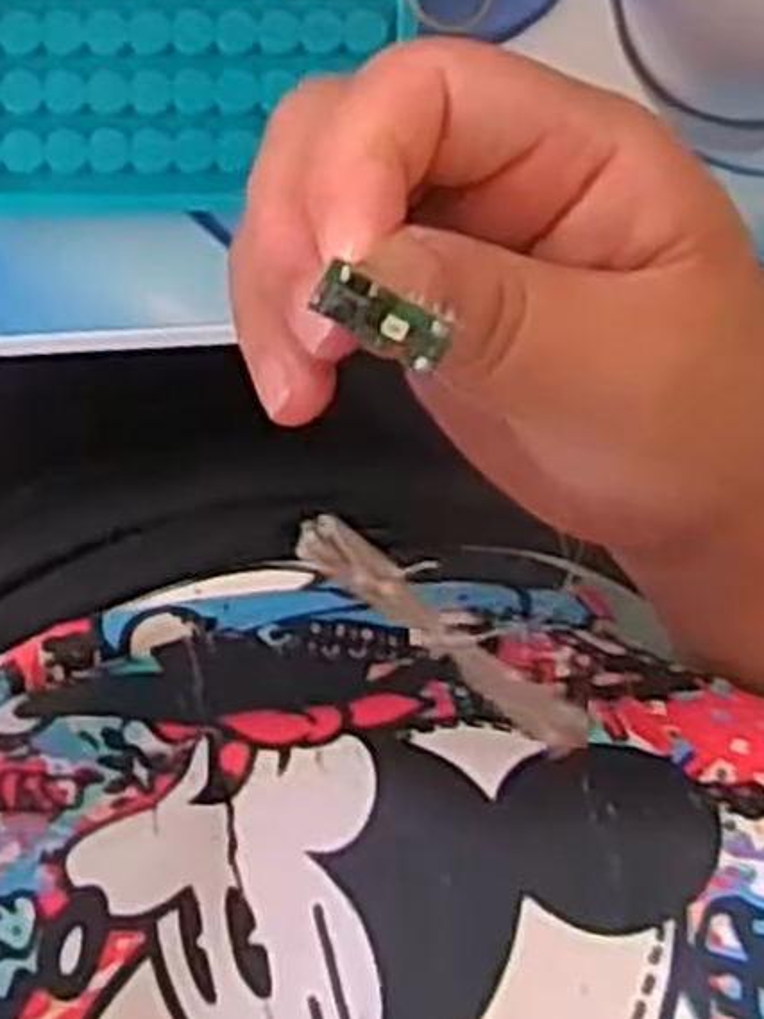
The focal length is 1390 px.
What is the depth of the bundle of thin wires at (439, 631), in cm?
24.9
